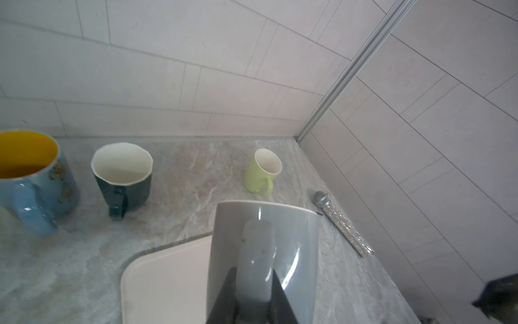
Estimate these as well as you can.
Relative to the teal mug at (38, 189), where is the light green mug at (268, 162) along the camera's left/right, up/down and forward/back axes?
Right 337 mm / up 46 mm / forward 267 mm
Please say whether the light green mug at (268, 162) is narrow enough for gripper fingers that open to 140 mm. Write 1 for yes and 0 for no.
1
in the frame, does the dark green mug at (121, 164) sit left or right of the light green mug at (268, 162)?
Left
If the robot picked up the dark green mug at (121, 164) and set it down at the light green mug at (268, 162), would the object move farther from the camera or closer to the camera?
Farther
